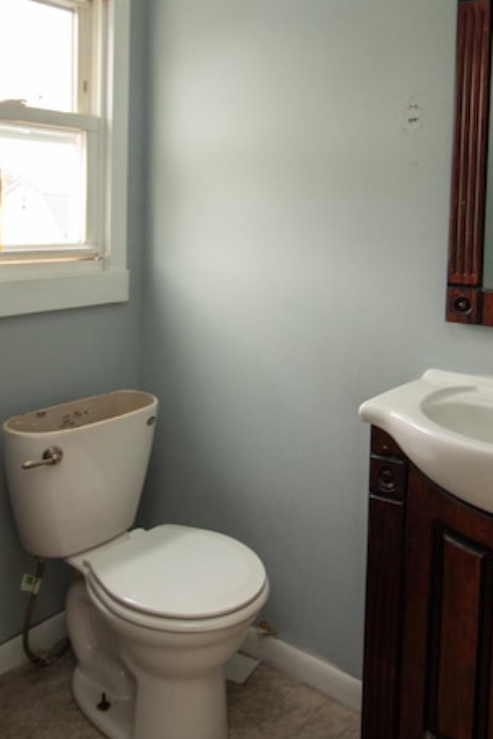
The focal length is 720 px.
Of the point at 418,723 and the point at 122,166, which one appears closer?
the point at 418,723

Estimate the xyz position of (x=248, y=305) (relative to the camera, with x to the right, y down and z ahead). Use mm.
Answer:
(8, -195, 2079)

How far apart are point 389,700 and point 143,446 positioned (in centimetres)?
92

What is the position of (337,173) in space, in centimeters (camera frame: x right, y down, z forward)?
(24, -52, 182)

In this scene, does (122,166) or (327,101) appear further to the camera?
(122,166)

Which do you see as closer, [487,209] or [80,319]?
[487,209]

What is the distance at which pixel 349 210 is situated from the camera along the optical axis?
5.96 feet

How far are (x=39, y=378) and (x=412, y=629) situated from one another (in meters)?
1.20

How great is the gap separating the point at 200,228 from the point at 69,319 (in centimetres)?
47

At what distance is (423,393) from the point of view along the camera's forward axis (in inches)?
61.4

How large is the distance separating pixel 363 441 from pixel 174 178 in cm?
98

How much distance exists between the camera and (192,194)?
215 cm

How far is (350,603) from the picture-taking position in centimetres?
200

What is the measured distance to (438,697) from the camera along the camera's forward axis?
1472mm

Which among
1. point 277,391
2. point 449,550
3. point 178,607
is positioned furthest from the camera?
point 277,391

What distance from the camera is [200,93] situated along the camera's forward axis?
6.80 feet

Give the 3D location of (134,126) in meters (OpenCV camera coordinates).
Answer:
(-0.35, -0.78, 2.23)

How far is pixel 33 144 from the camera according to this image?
6.76ft

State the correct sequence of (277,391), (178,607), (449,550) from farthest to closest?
(277,391), (178,607), (449,550)

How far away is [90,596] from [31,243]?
3.14ft

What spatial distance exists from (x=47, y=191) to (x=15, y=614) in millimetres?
1191

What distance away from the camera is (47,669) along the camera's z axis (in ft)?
7.30

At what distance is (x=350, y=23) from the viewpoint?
1.72m
